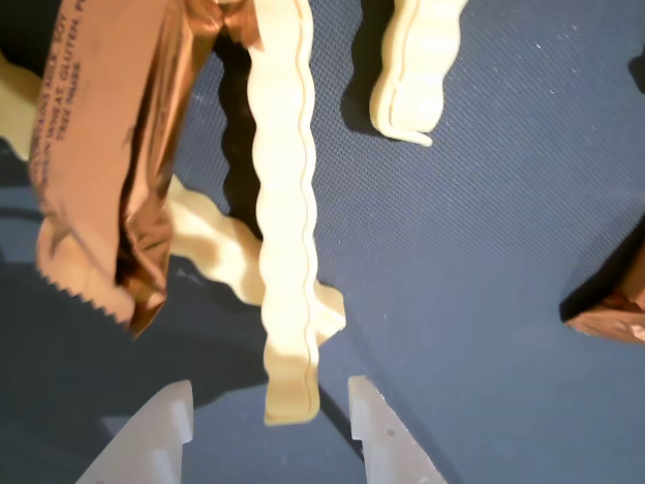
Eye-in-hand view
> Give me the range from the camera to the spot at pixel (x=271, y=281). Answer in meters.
0.085 meters
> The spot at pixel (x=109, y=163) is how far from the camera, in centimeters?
6.5 centimeters
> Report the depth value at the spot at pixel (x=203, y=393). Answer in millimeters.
127 millimeters
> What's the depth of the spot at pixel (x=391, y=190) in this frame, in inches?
4.3 inches
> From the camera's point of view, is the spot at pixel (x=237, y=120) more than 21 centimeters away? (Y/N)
N
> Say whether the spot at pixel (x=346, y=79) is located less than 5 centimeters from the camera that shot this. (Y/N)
N
